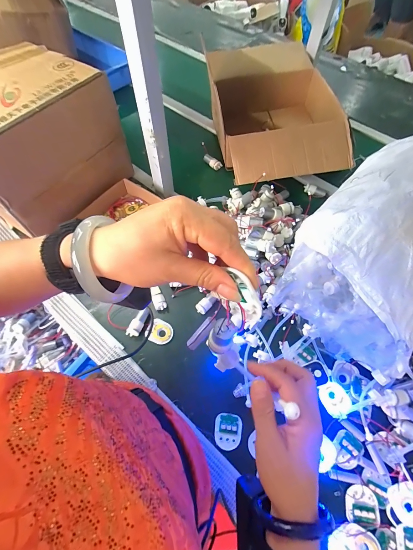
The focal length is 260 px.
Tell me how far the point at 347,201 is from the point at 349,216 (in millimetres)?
64

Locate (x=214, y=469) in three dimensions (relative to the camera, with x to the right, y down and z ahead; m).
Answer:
(0.013, 0.348, 0.462)

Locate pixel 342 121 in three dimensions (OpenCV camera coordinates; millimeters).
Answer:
(360, -407, 682)

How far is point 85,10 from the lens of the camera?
58.31 inches

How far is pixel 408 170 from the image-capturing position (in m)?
0.50

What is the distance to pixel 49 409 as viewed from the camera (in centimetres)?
20.0

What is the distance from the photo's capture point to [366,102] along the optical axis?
1.13m

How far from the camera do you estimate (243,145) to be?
0.72 metres

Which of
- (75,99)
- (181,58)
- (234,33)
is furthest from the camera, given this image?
(234,33)

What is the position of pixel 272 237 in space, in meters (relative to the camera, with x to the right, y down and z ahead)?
(0.146, -0.082, 0.568)

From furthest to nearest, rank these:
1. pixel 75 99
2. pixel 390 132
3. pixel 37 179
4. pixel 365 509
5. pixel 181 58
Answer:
pixel 181 58 → pixel 390 132 → pixel 37 179 → pixel 75 99 → pixel 365 509

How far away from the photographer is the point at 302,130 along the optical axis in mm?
702

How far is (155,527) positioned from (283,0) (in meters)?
2.60

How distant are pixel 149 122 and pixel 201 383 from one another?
56.7 cm

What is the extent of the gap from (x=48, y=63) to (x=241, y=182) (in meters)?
0.50

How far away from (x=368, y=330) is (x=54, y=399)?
0.53 metres

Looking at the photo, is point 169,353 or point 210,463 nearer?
point 210,463

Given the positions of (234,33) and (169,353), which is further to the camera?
(234,33)

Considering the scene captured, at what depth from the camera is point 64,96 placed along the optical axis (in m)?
0.52

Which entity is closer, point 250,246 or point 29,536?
point 29,536

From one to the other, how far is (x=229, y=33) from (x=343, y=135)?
1186mm

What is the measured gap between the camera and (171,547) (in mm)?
181

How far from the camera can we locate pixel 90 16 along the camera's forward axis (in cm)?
147.5
